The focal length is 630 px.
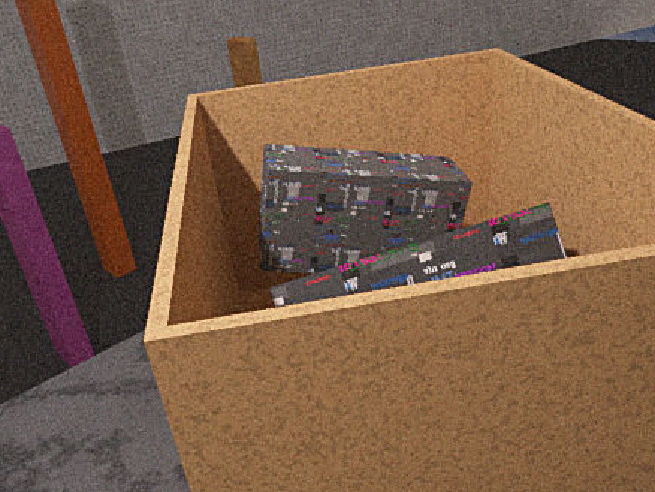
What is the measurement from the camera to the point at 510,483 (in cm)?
31.0

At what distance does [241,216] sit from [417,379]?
16.07 inches

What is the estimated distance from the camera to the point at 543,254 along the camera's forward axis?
1.480ft

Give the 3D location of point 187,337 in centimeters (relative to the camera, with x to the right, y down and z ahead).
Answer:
(-5.5, 3.6, 24.3)

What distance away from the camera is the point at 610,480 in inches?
12.60

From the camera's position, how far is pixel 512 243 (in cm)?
45.2

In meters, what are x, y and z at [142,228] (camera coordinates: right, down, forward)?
(-0.800, -0.077, 2.703)

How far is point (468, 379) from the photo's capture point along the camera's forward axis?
274 mm

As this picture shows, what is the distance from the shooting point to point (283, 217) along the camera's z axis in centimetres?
52.4

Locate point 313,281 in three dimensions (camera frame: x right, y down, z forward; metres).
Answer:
(-0.010, 0.026, 0.453)

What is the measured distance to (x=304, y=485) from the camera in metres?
0.290

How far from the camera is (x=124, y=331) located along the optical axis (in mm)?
2000

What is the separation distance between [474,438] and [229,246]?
0.417 m

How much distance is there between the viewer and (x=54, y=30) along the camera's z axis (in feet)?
6.397
